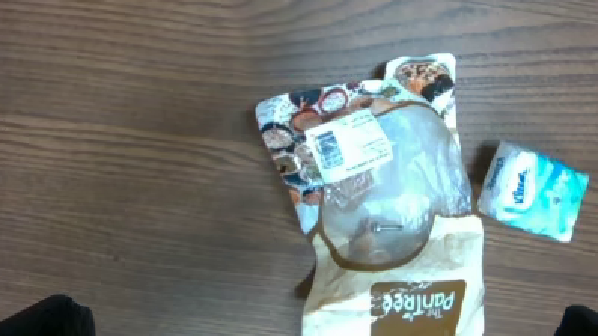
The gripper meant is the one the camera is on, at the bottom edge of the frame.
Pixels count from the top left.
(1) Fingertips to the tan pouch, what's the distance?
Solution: 0.246 metres
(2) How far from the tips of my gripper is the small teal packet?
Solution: 0.279 metres
